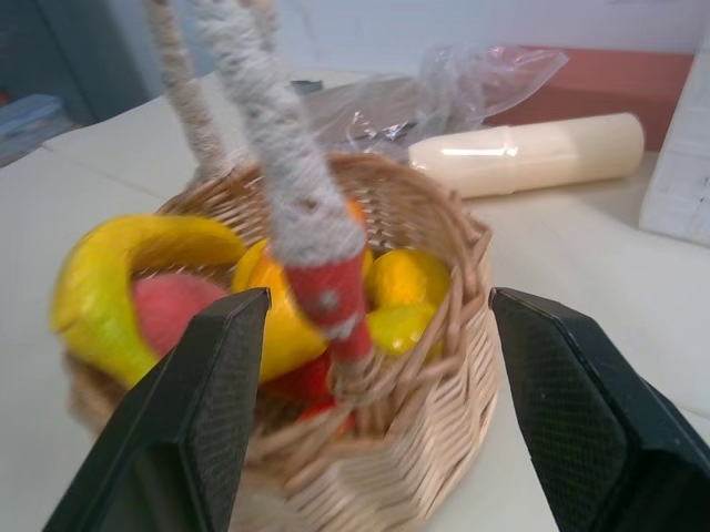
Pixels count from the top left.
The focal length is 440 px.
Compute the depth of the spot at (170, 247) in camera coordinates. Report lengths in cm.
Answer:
22.4 cm.
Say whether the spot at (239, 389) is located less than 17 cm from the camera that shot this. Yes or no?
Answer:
Yes.
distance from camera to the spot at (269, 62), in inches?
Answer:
3.3 in.
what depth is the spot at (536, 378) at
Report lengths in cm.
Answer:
8.0 cm.
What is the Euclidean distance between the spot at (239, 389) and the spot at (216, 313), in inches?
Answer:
0.6 in.
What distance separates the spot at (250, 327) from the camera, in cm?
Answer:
8.7 cm.
